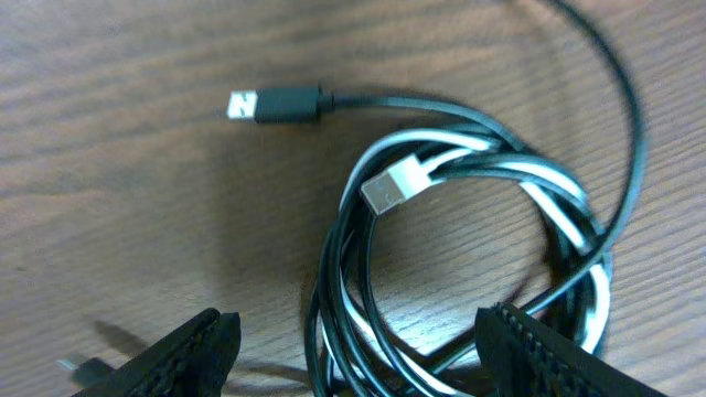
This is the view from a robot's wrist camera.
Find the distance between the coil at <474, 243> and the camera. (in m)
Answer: 0.150
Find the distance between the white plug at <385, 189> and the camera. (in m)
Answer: 0.137
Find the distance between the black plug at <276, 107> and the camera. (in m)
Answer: 0.150
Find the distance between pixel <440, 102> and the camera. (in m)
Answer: 0.151
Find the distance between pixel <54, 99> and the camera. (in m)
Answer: 0.153
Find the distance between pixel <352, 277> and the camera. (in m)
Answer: 0.147
